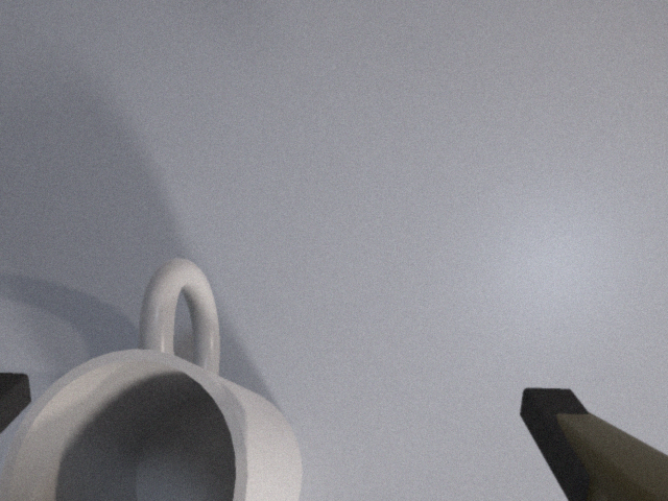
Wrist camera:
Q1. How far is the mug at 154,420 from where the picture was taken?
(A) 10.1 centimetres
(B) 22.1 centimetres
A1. B

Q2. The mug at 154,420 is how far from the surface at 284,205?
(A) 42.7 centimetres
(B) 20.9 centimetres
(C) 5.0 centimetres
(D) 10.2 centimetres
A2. D

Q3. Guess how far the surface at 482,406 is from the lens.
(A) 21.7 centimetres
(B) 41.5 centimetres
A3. A

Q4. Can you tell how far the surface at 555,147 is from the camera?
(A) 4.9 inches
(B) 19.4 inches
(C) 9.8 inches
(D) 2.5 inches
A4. C

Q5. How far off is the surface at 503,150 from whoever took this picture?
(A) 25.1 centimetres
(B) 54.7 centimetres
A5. A

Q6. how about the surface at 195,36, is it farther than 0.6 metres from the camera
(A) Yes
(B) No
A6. B

